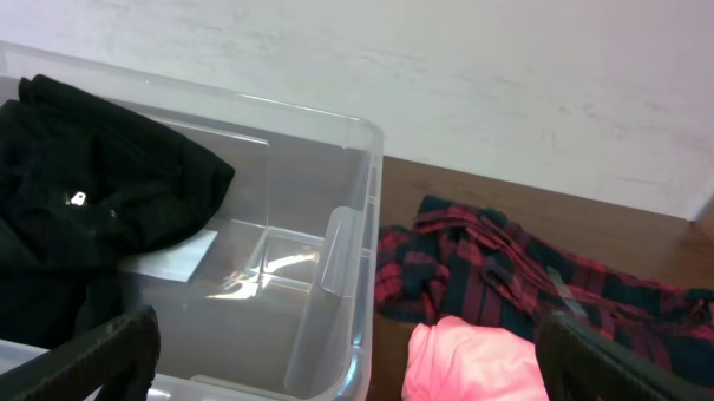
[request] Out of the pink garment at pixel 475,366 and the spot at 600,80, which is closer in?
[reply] The pink garment at pixel 475,366
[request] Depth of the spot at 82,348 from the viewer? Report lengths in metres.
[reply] Approx. 0.070m
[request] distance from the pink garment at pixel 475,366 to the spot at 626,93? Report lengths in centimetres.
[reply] Approx. 50.1cm
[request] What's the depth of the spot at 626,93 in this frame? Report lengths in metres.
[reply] Approx. 0.550m
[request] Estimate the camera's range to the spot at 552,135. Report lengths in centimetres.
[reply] Approx. 58.5cm
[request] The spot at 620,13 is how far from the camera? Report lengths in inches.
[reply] Approx. 19.8in
